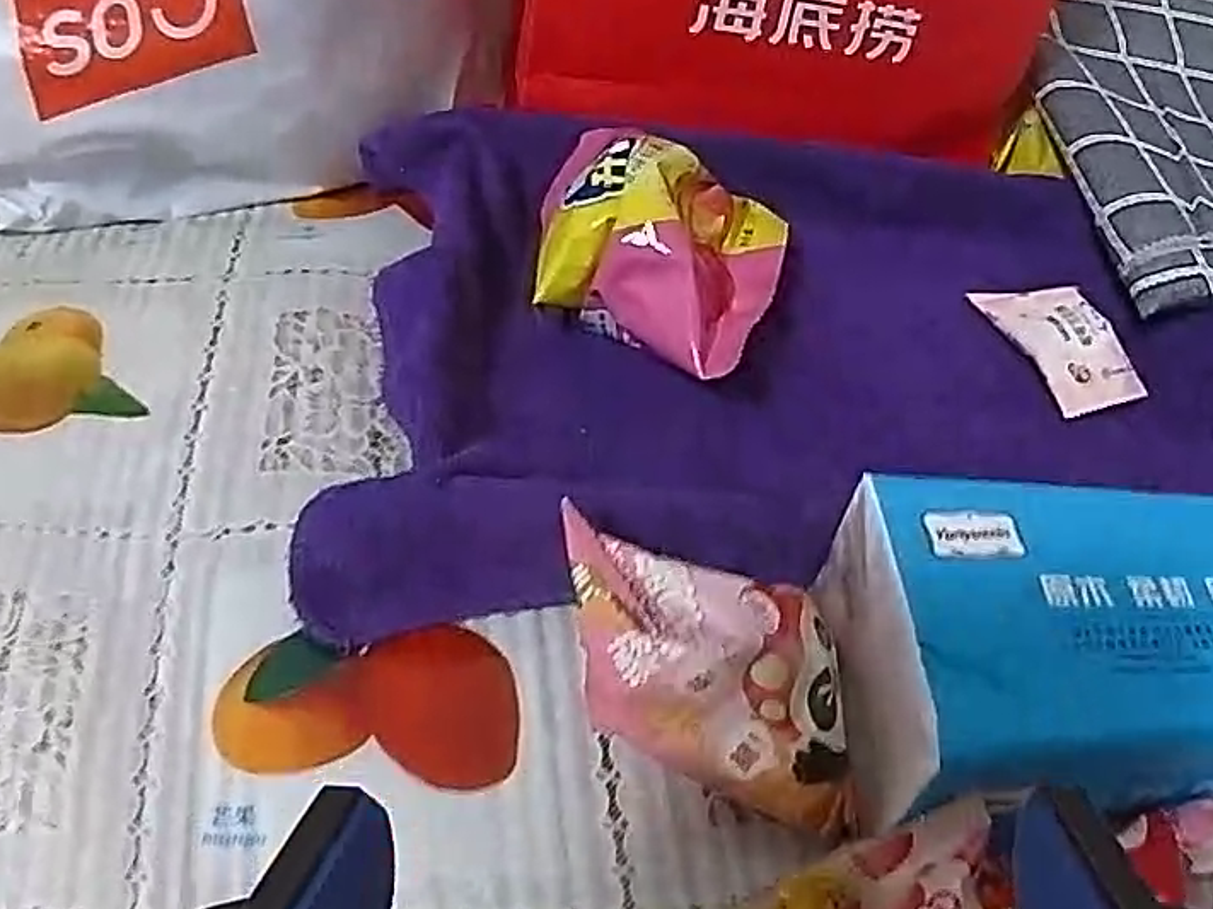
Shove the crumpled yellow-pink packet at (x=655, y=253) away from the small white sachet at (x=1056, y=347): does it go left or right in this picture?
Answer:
left
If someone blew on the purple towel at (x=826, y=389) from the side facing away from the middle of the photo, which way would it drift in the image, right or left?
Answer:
left
